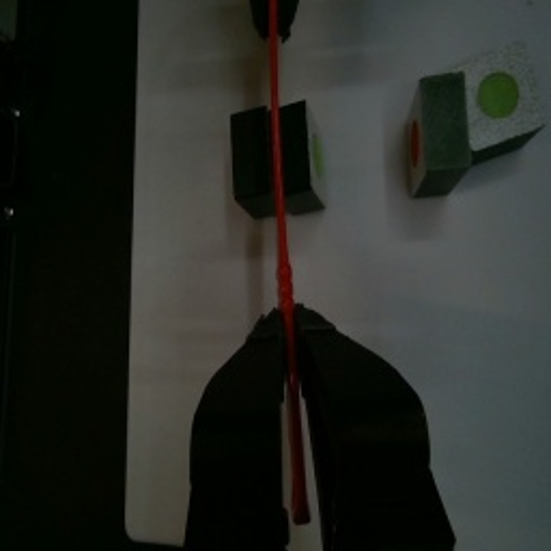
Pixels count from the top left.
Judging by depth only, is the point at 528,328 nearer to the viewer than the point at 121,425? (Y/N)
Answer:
Y
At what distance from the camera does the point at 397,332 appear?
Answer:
18.3cm
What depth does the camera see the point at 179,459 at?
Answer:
19.8cm
